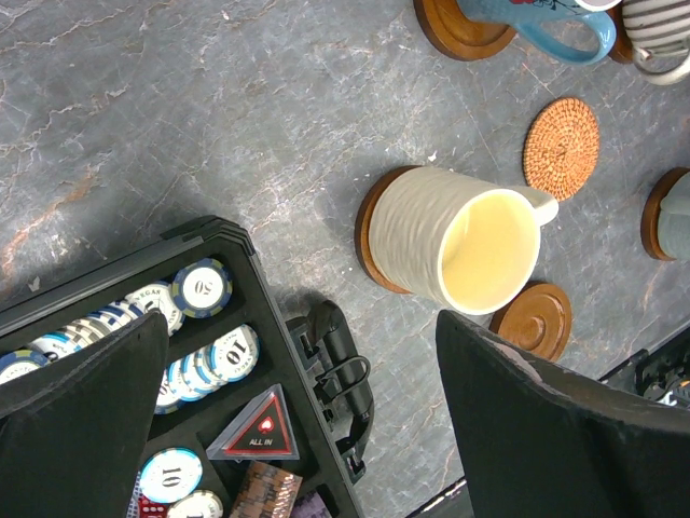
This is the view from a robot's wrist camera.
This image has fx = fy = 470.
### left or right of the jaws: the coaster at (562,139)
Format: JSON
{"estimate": "right"}

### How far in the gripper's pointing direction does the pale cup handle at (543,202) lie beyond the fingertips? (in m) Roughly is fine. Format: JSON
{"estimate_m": 0.17}

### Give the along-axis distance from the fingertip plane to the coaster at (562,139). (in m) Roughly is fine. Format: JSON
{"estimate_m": 0.29}

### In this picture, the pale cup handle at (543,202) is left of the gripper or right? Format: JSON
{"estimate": "right"}

